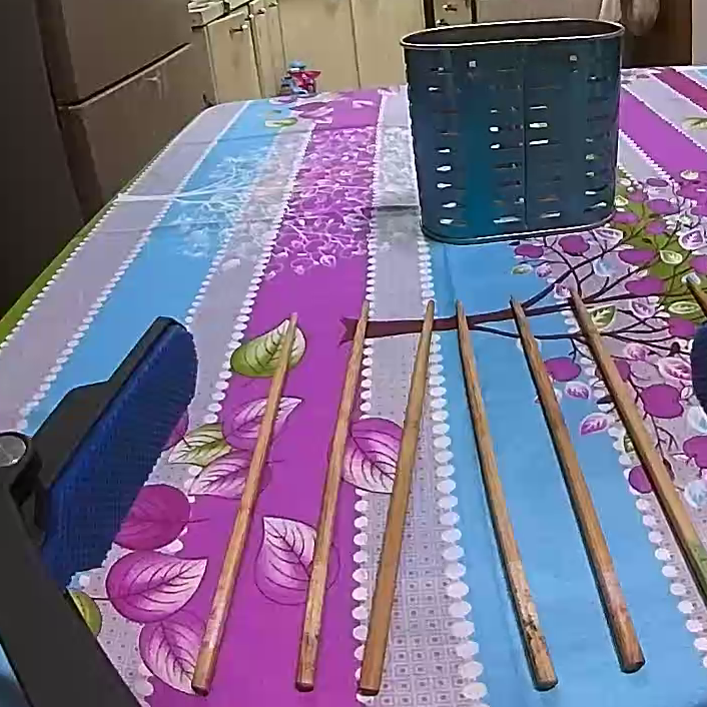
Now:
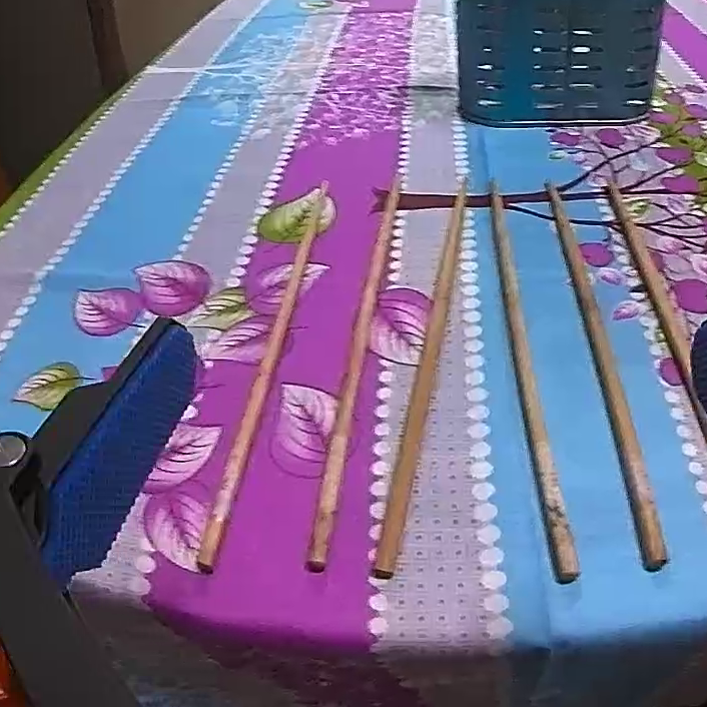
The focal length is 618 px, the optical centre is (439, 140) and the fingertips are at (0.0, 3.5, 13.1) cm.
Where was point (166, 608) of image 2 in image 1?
out of view
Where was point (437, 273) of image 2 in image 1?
[406, 401]
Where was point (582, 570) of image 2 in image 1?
[559, 678]
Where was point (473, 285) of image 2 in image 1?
[442, 411]
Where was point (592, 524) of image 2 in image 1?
[567, 635]
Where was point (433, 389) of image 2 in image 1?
[407, 514]
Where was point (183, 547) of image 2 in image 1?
[178, 672]
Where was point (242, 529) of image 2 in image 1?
[233, 654]
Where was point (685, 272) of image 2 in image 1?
[652, 378]
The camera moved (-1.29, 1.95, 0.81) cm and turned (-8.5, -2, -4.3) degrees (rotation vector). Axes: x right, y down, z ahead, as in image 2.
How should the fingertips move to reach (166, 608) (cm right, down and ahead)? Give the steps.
In image 1: out of view, so can't triangulate
Depth by eye ~ 14.2 cm
Right of the camera ~ -8.8 cm
Down from the camera ~ 15.2 cm
From the fingertips = (right, down, depth) - fingertips = (-8.8, 15.2, 14.2) - (0.0, 3.5, 13.1) = (-8.8, 11.7, 1.1) cm
Would closing now pinch that exact spot? no
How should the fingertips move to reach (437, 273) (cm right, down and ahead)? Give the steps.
In image 1: (406, 401)
Lens distortion: too large to triangulate
Depth by eye ~ 29.6 cm
Right of the camera = (x - centre x) * depth / focal length = (437 - 439) * 29.6 / 618 = -0.1 cm
Down from the camera = (y - centre y) * depth / focal length = (273 - 140) * 29.6 / 618 = 6.4 cm
From the fingertips = (right, down, depth) - fingertips = (-0.1, 6.4, 29.6) - (0.0, 3.5, 13.1) = (-0.1, 2.9, 16.5) cm
Would closing now pinch that exact spot? no
